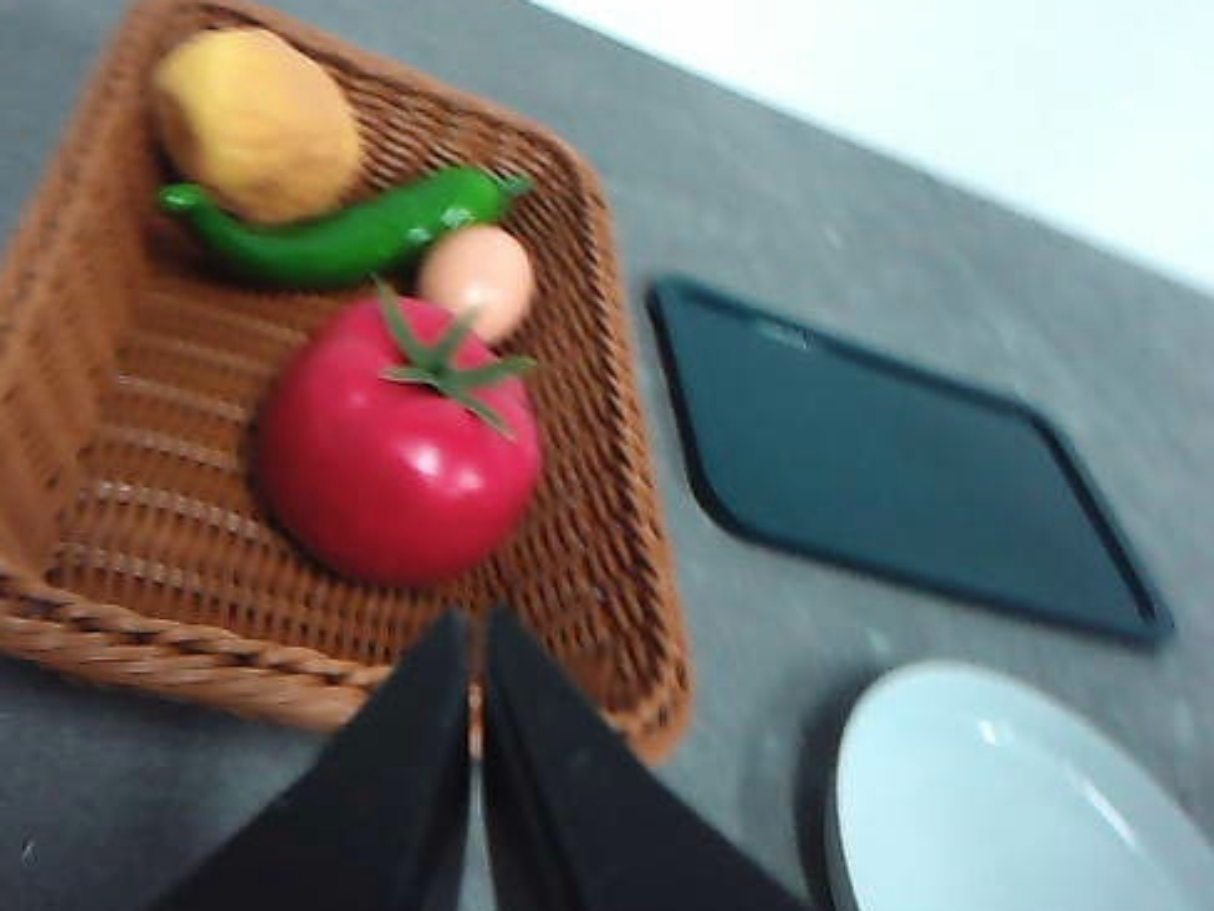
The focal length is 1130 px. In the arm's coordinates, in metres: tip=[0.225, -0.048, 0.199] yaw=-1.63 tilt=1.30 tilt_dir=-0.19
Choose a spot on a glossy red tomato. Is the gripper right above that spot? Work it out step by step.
Glossy red tomato: pixel (384, 474)
Going straight down, the gripper lands: below the image
Error right in the image ≈ 0.018 m
Error up in the image ≈ 0.136 m
Image right, in the arm's axes = (cos(yaw), sin(yaw)) = (cos(-1.63), sin(-1.63)) = (-0.059, -0.998)
Image up, in the arm's axes = (-sin(yaw), cos(yaw)) = (0.998, -0.059)
Move = error right × image right + error up × image up = 0.018 × (-0.059, -0.998) + 0.136 × (0.998, -0.059) = (0.135, -0.026) m
New position = tip + move = (0.225, -0.048) + (0.135, -0.026) = (0.360, -0.074) m
Length of the move = √(0.135² + (-0.026)²) = 0.137 m
Lined up (within 0.02 m)? 0.137 ≥ 0.02, so no
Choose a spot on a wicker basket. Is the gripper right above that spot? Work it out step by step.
Wicker basket: pixel (85, 531)
Going straight down, the gripper lands: below the image
Error right in the image ≈ -0.048 m
Error up in the image ≈ 0.140 m
Image right, in the arm's axes = (cos(yaw), sin(yaw)) = (cos(-1.63), sin(-1.63)) = (-0.059, -0.998)
Image up, in the arm's axes = (-sin(yaw), cos(yaw)) = (0.998, -0.059)
Move = error right × image right + error up × image up = -0.048 × (-0.059, -0.998) + 0.140 × (0.998, -0.059) = (0.143, 0.040) m
New position = tip + move = (0.225, -0.048) + (0.143, 0.040) = (0.368, -0.008) m
Length of the move = √(0.143² + 0.040²) = 0.148 m
Lined up (within 0.02 m)? 0.148 ≥ 0.02, so no
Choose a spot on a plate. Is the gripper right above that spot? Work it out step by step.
Plate: pixel (996, 830)
Going straight down, the gripper lands: below the image
Error right in the image ≈ 0.274 m
Error up in the image ≈ 0.136 m
Image right, in the arm's axes = (cos(yaw), sin(yaw)) = (cos(-1.63), sin(-1.63)) = (-0.059, -0.998)
Image up, in the arm's axes = (-sin(yaw), cos(yaw)) = (0.998, -0.059)
Move = error right × image right + error up × image up = 0.274 × (-0.059, -0.998) + 0.136 × (0.998, -0.059) = (0.120, -0.281) m
New position = tip + move = (0.225, -0.048) + (0.120, -0.281) = (0.345, -0.329) m
Length of the move = √(0.120² + (-0.281)²) = 0.306 m
Lined up (within 0.02 m)? 0.306 ≥ 0.02, so no
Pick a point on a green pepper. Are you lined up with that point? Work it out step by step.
Green pepper: pixel (371, 237)
Going straight down, the gripper lands: below the image
Error right in the image ≈ 0.011 m
Error up in the image ≈ 0.282 m
Image right, in the arm's axes = (cos(yaw), sin(yaw)) = (cos(-1.63), sin(-1.63)) = (-0.059, -0.998)
Image up, in the arm's axes = (-sin(yaw), cos(yaw)) = (0.998, -0.059)
Move = error right × image right + error up × image up = 0.011 × (-0.059, -0.998) + 0.282 × (0.998, -0.059) = (0.281, -0.028) m
New position = tip + move = (0.225, -0.048) + (0.281, -0.028) = (0.506, -0.076) m
Length of the move = √(0.281² + (-0.028)²) = 0.282 m
Lined up (within 0.02 m)? 0.282 ≥ 0.02, so no
